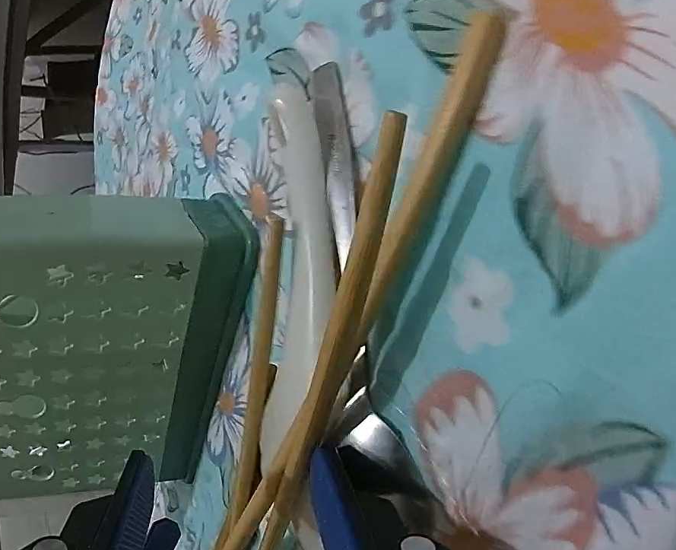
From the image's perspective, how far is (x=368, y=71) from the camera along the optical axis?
0.13 metres

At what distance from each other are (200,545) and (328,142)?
244mm

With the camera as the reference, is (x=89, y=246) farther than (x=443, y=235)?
Yes

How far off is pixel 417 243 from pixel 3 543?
177.4 cm

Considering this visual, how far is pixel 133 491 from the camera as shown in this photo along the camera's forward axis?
0.297 feet

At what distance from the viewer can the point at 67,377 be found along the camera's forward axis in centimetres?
18.4

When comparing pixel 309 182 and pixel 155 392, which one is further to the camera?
pixel 155 392

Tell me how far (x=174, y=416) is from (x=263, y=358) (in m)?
0.11

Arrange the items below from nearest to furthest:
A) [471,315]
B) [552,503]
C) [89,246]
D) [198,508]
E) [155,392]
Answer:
[552,503]
[471,315]
[89,246]
[155,392]
[198,508]

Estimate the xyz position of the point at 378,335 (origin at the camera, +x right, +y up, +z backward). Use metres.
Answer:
(0.011, -0.016, -0.124)

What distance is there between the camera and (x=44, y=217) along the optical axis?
16.0 cm

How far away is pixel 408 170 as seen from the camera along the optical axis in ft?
0.38

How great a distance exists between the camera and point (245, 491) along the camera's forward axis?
0.558 ft

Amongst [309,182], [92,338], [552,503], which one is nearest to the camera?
[552,503]

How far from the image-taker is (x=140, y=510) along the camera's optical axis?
0.09 meters

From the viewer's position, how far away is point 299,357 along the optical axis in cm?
14.0

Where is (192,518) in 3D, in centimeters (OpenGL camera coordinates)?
(-8.8, -15.5, -25.8)

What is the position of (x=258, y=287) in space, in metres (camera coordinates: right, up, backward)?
(-0.033, -0.005, -0.191)

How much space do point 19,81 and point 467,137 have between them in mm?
1388

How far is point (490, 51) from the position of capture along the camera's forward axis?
0.296 ft

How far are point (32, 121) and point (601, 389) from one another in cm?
187.9

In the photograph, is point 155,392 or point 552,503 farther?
point 155,392

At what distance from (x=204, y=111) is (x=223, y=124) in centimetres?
2.8
